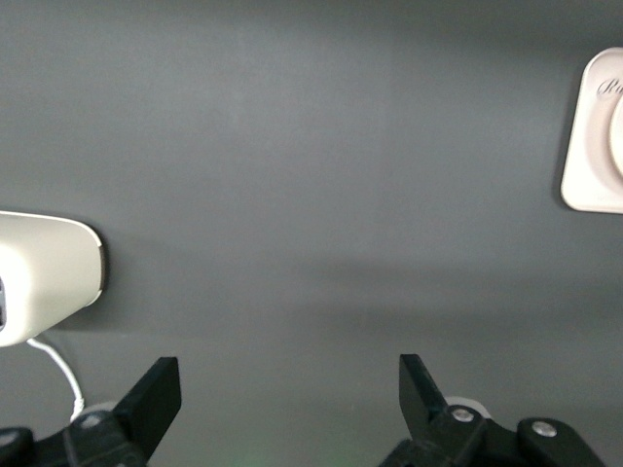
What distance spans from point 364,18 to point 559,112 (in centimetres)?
30.6

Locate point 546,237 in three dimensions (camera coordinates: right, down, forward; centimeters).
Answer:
(35.3, 0.0, 57.0)

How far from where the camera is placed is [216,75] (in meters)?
0.525

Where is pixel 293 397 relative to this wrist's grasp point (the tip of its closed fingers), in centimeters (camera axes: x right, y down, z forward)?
(-2.4, 20.2, 45.8)

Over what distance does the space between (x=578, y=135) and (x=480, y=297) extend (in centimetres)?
27.1

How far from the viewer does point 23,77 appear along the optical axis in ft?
1.726

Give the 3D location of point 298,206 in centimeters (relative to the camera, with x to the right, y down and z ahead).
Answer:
(-2.4, -4.6, 56.1)

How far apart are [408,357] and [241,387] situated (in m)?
0.541

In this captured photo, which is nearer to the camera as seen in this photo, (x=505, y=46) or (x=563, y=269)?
(x=505, y=46)

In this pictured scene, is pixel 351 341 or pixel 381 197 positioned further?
pixel 351 341

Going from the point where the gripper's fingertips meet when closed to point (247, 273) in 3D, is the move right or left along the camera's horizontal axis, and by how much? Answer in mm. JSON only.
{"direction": "left", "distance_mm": 92}

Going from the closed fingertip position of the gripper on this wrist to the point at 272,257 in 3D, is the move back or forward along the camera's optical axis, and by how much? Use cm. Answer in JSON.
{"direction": "forward", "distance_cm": 41.2}

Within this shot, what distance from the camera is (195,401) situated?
62.4cm

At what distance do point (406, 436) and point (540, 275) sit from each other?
344 millimetres

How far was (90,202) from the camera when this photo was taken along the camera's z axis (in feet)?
1.838

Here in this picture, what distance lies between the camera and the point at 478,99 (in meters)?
0.531

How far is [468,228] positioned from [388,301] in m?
0.164

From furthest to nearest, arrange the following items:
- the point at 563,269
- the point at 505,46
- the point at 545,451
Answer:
the point at 563,269, the point at 505,46, the point at 545,451

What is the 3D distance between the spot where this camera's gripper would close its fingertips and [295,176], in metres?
0.417

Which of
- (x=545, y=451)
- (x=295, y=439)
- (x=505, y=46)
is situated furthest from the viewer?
(x=295, y=439)

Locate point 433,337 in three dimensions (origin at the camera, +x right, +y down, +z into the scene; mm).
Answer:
(190, 159, 601)

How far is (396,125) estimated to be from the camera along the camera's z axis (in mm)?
538

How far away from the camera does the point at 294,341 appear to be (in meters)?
0.603

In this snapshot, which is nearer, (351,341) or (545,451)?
(545,451)

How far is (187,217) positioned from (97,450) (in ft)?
1.634

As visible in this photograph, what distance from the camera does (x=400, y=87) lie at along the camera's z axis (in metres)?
0.528

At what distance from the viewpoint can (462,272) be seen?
580 millimetres
